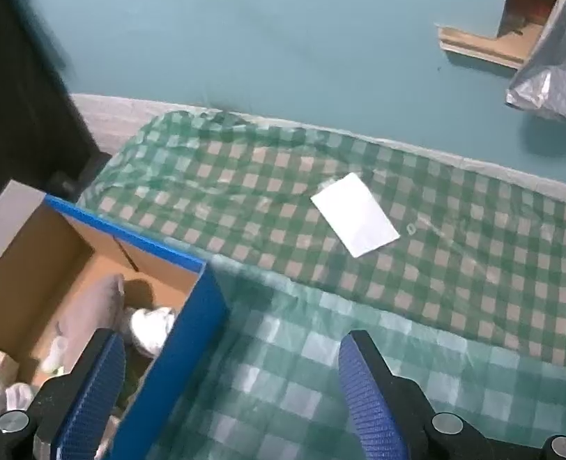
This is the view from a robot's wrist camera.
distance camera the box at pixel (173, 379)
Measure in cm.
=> approx. 37.4 cm
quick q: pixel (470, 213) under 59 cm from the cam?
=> nope
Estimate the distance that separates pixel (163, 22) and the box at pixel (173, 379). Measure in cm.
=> approx. 76.3 cm
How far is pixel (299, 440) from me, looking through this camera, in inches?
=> approx. 15.1 in
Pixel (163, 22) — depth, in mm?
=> approx. 831 mm
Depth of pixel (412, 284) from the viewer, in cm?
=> approx. 81.4 cm
